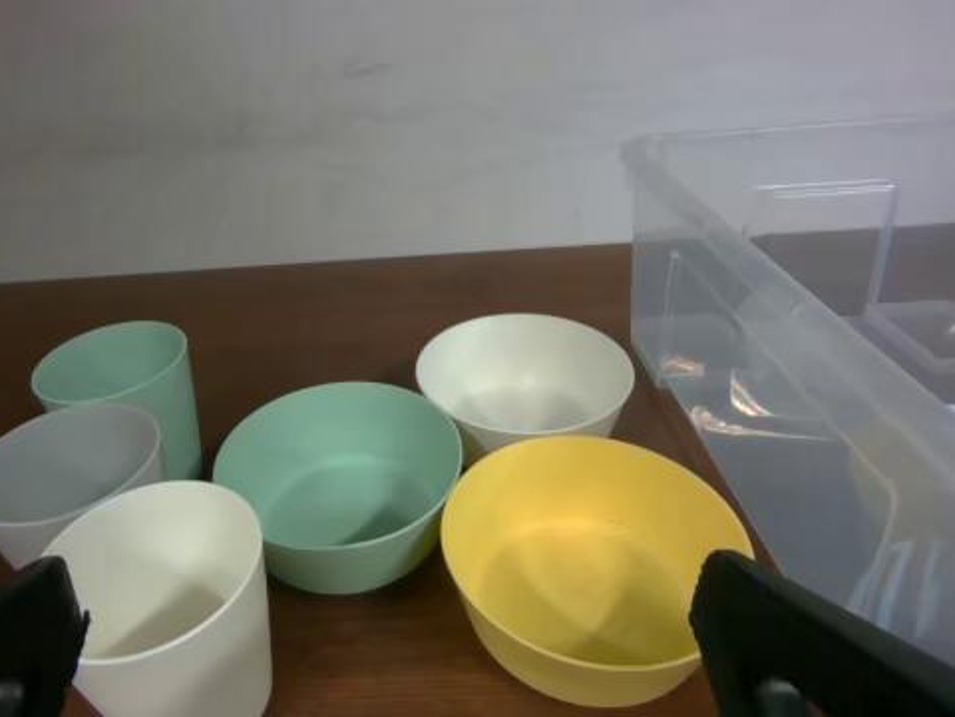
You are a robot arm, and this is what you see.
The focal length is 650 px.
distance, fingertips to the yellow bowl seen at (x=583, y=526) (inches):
9.6
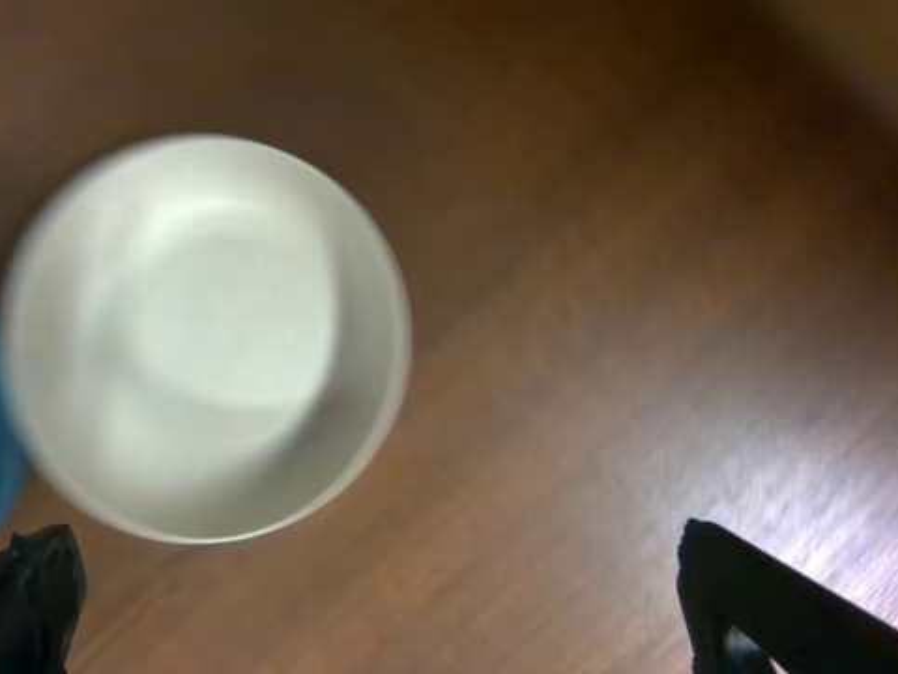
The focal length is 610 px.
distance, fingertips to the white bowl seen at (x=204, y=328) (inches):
10.6
